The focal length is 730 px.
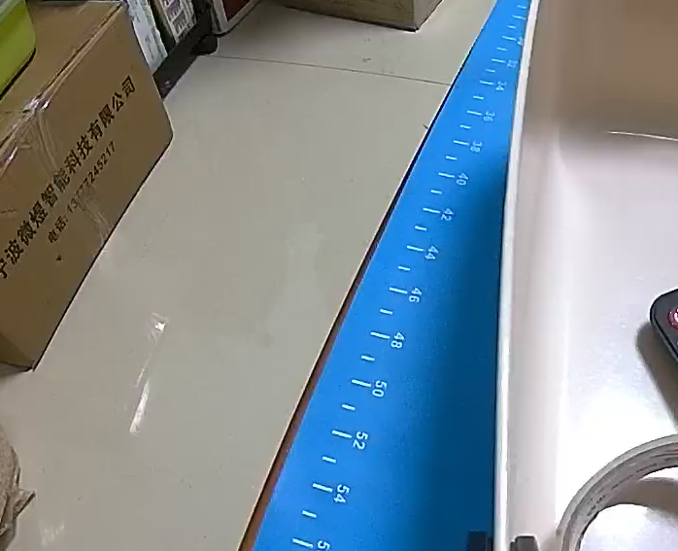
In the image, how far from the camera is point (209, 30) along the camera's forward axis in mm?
1089

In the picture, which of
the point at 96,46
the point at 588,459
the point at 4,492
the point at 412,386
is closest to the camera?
the point at 588,459

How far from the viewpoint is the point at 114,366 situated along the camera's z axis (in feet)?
2.674

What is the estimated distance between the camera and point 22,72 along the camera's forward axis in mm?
782

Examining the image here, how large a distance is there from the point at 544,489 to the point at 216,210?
75.8cm

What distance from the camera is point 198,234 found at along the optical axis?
0.904m

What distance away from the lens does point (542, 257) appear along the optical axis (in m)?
0.259

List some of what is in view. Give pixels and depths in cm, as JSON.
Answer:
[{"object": "blue mat", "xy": [405, 286], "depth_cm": 27.1}]

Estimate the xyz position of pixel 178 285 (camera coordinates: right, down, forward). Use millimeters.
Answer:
(-196, 8, 865)

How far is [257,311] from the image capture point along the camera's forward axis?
0.829 m

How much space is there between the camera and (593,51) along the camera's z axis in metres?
0.270

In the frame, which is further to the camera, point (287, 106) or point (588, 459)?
point (287, 106)

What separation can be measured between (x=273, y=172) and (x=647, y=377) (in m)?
0.757

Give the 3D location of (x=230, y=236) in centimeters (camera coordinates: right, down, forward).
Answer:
(-13.5, -5.0, 89.4)

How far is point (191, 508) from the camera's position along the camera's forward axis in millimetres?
710

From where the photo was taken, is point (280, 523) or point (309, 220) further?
point (309, 220)

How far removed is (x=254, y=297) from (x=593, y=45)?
61.6 centimetres

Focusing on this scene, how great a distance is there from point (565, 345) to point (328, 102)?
2.675 ft
